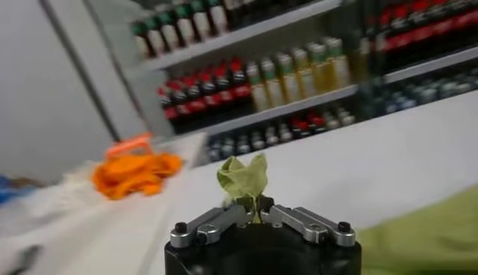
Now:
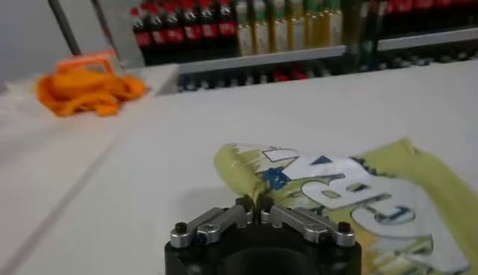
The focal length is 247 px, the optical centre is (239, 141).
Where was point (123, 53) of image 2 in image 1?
[154, 126]
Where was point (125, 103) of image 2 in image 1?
[165, 179]
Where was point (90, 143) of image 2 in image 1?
[144, 224]
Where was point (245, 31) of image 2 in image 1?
[259, 90]
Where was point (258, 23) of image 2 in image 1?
[269, 81]
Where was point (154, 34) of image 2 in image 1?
[180, 106]
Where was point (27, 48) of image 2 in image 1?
[73, 133]
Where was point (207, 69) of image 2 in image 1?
[230, 128]
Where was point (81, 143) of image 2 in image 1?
[136, 226]
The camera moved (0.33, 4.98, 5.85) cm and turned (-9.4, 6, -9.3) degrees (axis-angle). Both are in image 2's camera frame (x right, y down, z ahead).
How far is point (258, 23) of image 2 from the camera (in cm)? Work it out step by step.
Same point in image 1: (269, 81)
Lens distortion: small
Without the rotation = (269, 81) rotated by (9.4, -6, 9.3) degrees = (257, 41)
Disparity in y = 41 - 23 = 18 px
Pixels from centre = 41 - 141 = -100 px
Depth = (focal length * move down - pixels from centre * move ahead) / disparity = (247 * 4.98 - (-100) * 5.85) / 18 = (1230.06 - (-585)) / 18 = 1815.06 / 18 = 100.8 cm
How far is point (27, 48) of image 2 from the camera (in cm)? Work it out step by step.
Same point in image 1: (73, 133)
Lens distortion: small
Without the rotation = (73, 133) rotated by (9.4, -6, 9.3) degrees = (34, 57)
Disparity in y = 57 - 48 = 9 px, too small to triangulate
Depth: about 160.2 cm
